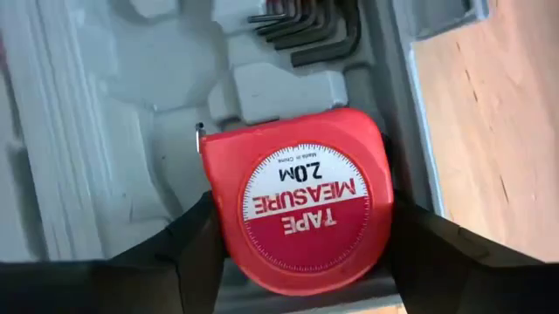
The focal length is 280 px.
Input: Measure the width of the red tape measure from the image. [millimetres]
Output: It's about 50 mm across.
Input: how wide would u say the small round label is
[millimetres]
Output: It measures about 37 mm.
